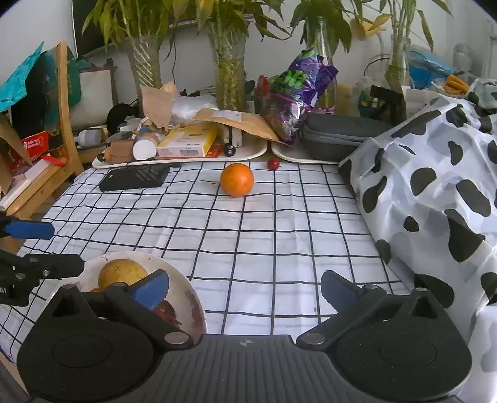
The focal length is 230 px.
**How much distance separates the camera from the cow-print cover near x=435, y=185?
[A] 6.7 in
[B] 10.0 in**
B

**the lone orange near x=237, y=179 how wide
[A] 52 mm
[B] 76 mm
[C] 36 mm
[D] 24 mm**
A

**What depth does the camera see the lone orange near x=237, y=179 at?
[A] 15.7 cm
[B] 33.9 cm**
B

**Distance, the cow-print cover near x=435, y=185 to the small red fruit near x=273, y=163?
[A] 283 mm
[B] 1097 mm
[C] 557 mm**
A

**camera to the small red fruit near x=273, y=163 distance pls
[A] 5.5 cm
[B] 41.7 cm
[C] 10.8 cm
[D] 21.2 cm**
B

